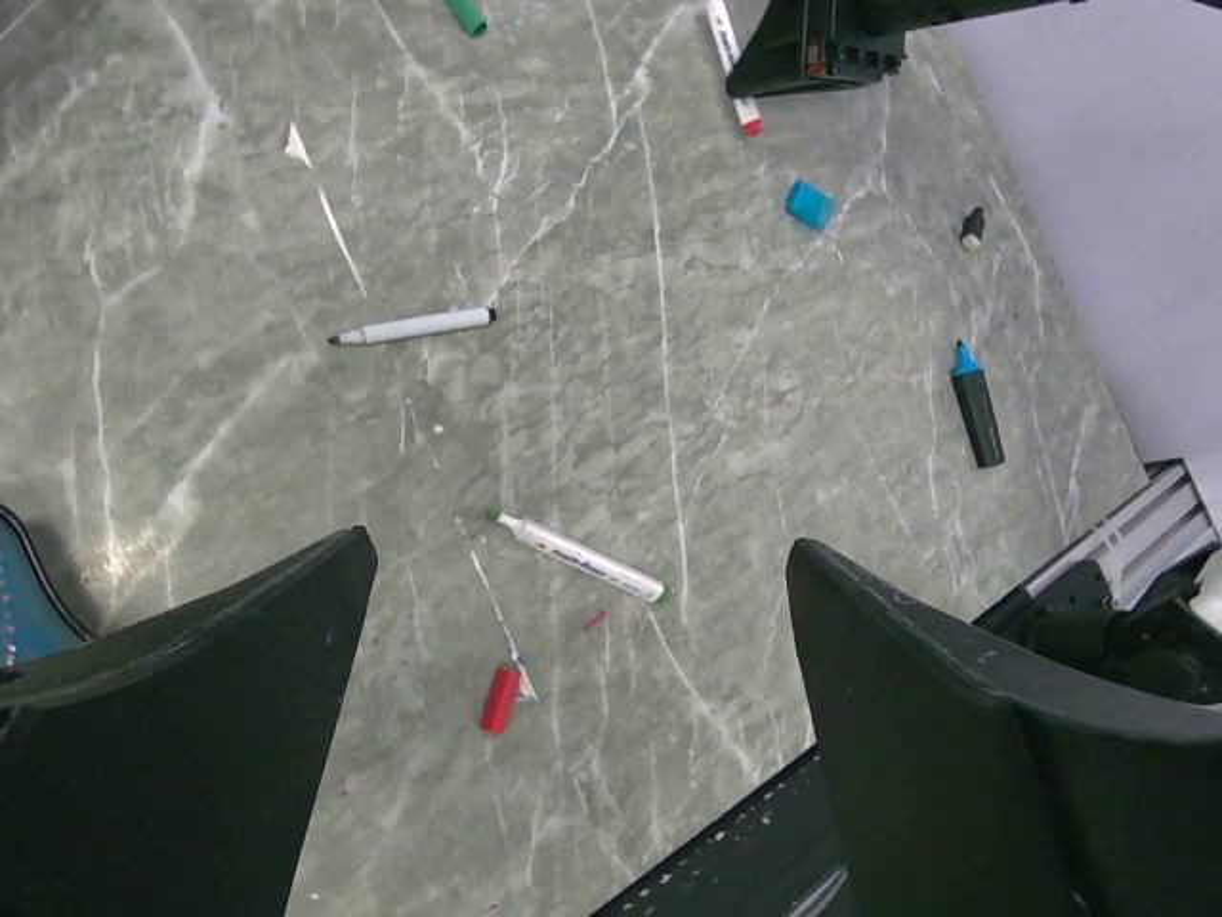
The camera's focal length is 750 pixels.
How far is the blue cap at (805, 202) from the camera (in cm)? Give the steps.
Actual size ≈ 3.6 cm
Edge pixels: (788, 191), (830, 219)
Size in pixels = √((830 - 788)² + (219 - 191)²) = 50 px
Distance = focal length · actual size / size in pixels = 750 · 3.6 / 50 = 54.0 cm
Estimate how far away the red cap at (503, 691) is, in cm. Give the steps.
Actual size ≈ 3.3 cm
Edge pixels: (491, 733), (511, 665)
Size in pixels = √((511 - 491)² + (733 - 665)²) = 71 px
Distance = focal length · actual size / size in pixels = 750 · 3.3 / 71 = 34.9 cm
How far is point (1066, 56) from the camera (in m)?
0.648
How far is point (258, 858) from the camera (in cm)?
10.4
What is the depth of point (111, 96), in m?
0.347
